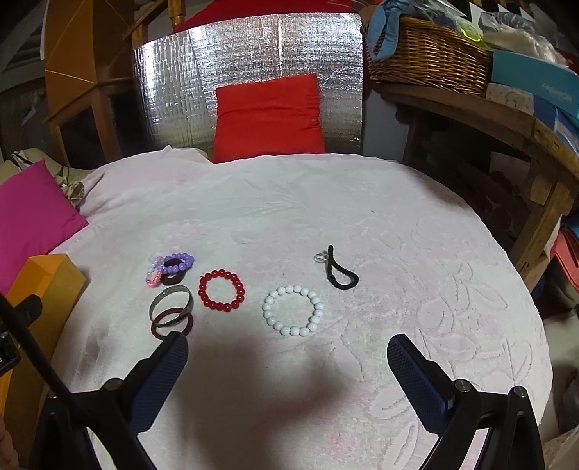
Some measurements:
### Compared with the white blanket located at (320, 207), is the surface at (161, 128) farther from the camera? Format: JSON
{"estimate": true}

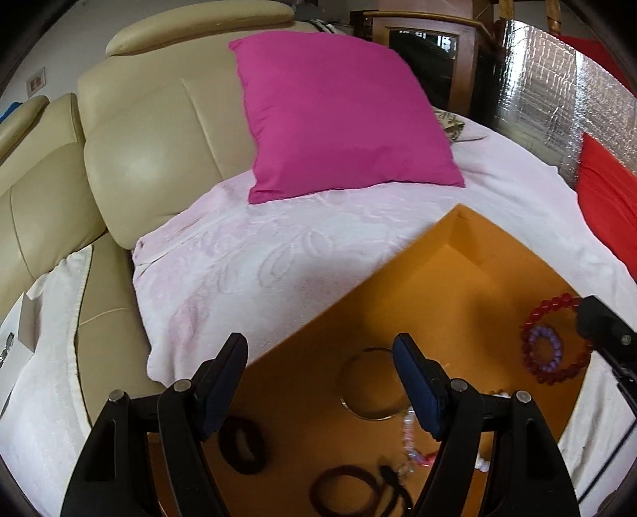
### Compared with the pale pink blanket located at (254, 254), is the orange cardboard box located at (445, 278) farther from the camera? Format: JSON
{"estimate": false}

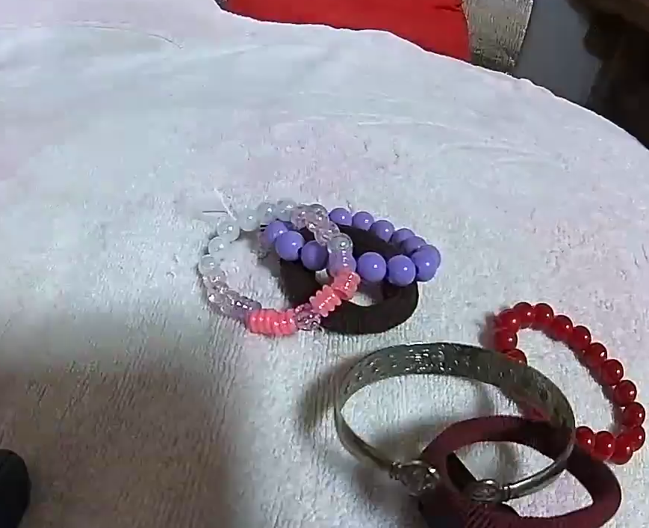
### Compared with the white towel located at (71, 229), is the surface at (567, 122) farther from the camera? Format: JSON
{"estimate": true}

